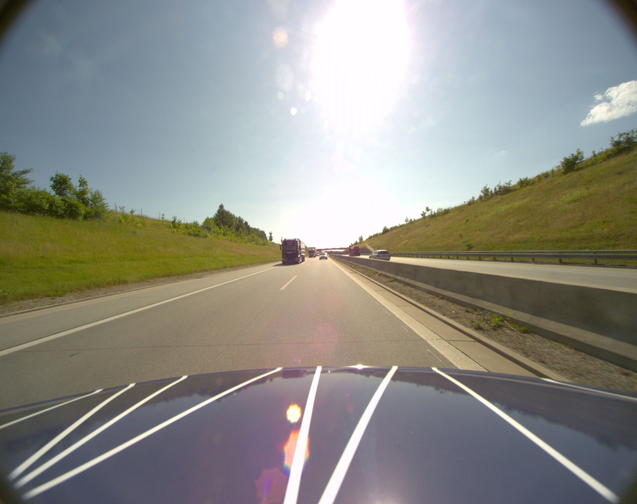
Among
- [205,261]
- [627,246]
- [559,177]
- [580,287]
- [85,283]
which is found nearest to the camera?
[580,287]

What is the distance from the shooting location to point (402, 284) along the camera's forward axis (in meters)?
9.75

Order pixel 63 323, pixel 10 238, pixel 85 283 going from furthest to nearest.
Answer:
pixel 10 238
pixel 85 283
pixel 63 323

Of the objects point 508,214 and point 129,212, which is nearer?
point 129,212

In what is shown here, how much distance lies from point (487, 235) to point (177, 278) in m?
36.2

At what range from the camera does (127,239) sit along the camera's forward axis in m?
19.6

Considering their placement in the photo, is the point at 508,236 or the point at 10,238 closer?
the point at 10,238

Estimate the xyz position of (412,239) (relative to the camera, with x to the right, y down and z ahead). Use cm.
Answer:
(2526, -407, 6132)

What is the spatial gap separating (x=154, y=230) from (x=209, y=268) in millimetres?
12692

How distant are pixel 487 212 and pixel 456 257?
22449 millimetres

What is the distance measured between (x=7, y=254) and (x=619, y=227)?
37.1m

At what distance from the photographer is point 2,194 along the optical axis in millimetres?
16322

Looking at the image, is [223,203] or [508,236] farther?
[223,203]

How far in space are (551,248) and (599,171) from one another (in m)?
25.1

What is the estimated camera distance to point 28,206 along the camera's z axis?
15932 millimetres

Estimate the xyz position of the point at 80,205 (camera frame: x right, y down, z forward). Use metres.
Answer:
(-20.72, -4.26, 19.37)

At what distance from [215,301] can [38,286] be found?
781 cm

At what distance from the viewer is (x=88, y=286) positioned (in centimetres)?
1077

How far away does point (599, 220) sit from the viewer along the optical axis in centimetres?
1825

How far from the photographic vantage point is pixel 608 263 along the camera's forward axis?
13533 millimetres

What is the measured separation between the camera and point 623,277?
9.75 meters

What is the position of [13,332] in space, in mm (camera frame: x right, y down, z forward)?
(-7456, 1883, 5449)

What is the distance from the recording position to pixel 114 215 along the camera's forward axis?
23.7m
